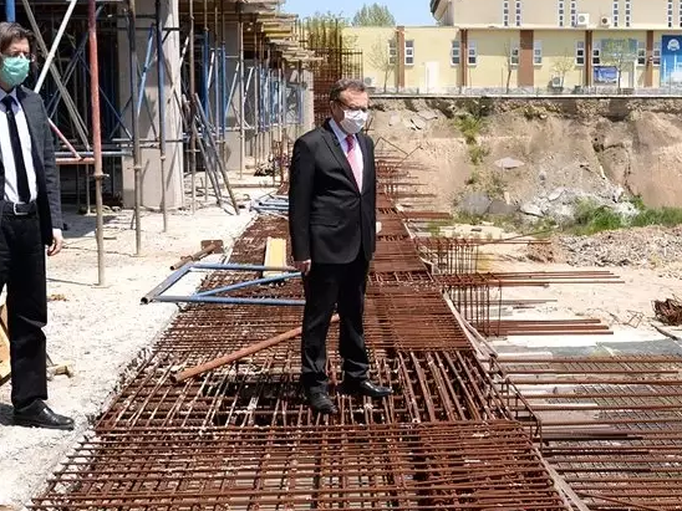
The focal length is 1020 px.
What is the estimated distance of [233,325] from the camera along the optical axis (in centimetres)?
708

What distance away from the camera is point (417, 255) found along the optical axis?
433 inches

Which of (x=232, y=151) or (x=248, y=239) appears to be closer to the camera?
(x=248, y=239)

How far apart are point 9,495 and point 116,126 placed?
11.9 m

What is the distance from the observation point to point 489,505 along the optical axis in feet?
12.6

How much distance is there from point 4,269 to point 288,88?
35587 millimetres

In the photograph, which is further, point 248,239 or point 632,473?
point 248,239

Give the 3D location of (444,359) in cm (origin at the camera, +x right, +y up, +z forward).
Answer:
(63, -63, 614)

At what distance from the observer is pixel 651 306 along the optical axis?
19.0 metres

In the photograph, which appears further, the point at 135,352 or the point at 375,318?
the point at 375,318

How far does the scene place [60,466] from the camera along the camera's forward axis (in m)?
4.30

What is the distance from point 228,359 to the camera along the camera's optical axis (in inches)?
228

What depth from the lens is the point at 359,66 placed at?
44.3m

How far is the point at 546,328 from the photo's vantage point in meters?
8.63

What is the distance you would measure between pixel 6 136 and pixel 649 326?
565 inches

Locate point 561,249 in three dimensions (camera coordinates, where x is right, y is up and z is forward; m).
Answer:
(5.68, 0.16, 25.71)

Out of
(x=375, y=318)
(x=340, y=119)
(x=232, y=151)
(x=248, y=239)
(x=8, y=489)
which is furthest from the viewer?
(x=232, y=151)

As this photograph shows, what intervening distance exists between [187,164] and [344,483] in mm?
16274

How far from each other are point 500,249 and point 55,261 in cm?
1710

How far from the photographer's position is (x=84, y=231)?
484 inches

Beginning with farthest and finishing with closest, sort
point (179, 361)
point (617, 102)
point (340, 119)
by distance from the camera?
point (617, 102) → point (179, 361) → point (340, 119)

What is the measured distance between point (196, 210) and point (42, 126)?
33.8 ft

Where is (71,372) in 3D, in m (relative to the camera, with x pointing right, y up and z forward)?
(-1.43, -0.62, 5.67)
